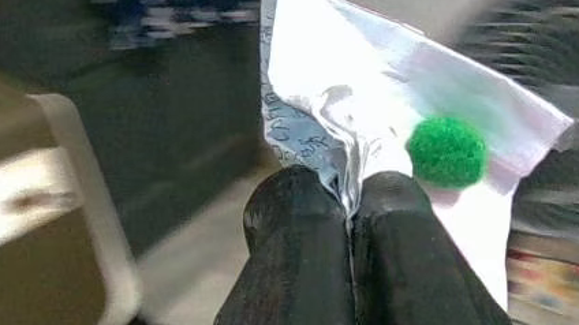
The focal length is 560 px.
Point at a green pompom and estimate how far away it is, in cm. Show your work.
Position in the image: (447, 150)
Edge pixels: (446, 118), (446, 186)
Size in pixels = 186 - 118 = 68 px
Physical size ~ 1.6 cm
Distance = focal length * physical size / size in pixels = 560 * 1.6 / 68 = 13.2 cm
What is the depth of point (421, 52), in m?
0.131
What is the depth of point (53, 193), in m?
0.427
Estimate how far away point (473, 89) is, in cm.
13.5
